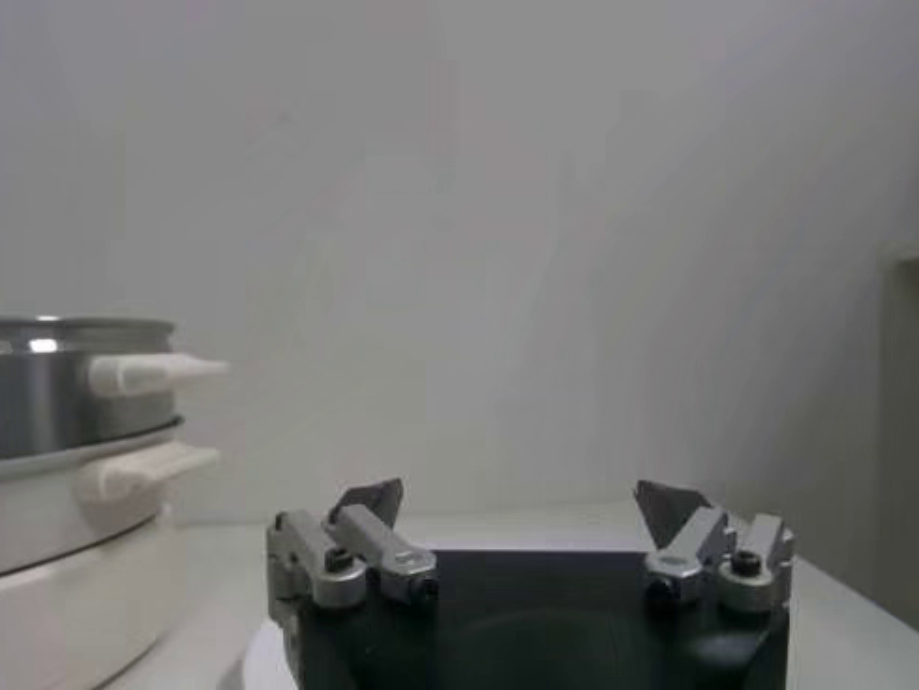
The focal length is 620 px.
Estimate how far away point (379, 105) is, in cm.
71.2
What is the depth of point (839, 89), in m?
0.769
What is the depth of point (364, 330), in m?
0.717
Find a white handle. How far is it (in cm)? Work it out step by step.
Position in the image: (113, 477)
Opposite edges: (78, 487), (216, 453)
Size in pixels = √((216 - 78)² + (487 - 453)²) = 142 px
Real size ≈ 8.6 cm
Distance from the camera = focal length · real size / size in pixels = 620 · 8.6 / 142 = 37.5 cm
